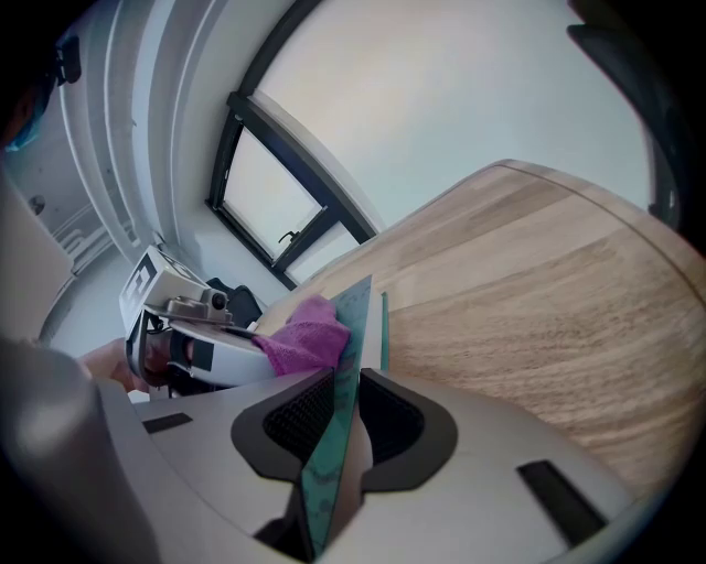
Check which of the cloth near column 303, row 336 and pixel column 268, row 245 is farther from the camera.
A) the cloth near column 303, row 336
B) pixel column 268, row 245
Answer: B
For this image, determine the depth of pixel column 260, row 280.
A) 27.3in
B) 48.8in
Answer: B
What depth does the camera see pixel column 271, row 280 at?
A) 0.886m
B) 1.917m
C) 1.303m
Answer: C
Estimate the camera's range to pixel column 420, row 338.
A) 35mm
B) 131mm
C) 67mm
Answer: B
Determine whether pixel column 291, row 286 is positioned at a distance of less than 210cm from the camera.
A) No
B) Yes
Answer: B
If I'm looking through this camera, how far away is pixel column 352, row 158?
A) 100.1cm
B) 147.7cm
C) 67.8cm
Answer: C
